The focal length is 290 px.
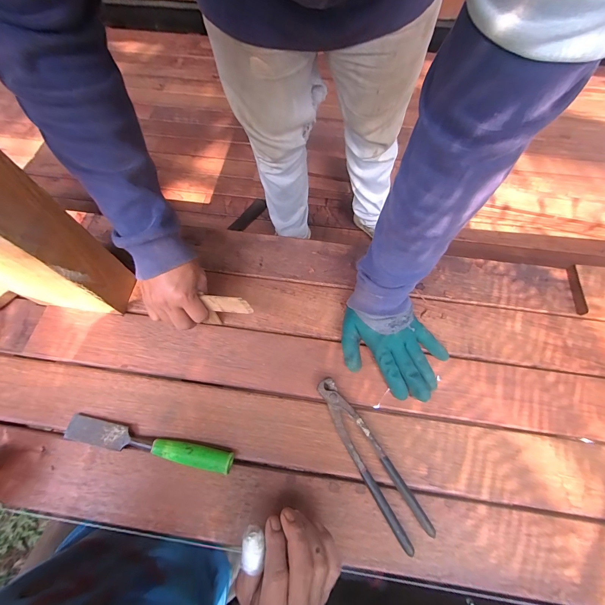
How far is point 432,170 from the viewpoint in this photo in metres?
0.26

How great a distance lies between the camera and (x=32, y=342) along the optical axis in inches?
17.48

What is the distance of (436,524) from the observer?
0.36m

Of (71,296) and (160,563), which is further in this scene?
(160,563)

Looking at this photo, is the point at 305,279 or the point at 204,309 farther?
the point at 305,279

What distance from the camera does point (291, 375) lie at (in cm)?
43.6

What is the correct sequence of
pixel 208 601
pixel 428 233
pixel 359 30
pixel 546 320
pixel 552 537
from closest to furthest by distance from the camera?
pixel 428 233, pixel 552 537, pixel 359 30, pixel 546 320, pixel 208 601

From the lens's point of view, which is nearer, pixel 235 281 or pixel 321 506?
pixel 321 506

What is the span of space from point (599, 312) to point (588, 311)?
13 millimetres

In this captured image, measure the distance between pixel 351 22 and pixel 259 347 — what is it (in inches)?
18.67

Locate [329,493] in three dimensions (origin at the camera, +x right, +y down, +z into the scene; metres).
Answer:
(0.035, 0.247, 0.377)

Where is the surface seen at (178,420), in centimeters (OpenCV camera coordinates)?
(-17.5, 16.7, 41.0)

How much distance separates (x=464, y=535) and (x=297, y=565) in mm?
225

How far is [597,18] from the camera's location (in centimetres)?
15.5

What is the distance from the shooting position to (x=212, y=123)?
1.21 metres

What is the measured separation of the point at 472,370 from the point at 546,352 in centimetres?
12.1

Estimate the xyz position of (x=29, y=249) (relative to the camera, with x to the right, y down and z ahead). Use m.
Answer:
(-0.288, -0.056, 0.307)

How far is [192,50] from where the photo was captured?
1364 mm

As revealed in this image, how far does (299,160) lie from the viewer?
670 millimetres

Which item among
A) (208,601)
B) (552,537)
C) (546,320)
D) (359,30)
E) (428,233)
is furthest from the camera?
(208,601)

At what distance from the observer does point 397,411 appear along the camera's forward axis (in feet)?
1.37

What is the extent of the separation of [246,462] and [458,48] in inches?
18.48

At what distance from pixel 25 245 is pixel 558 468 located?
691mm
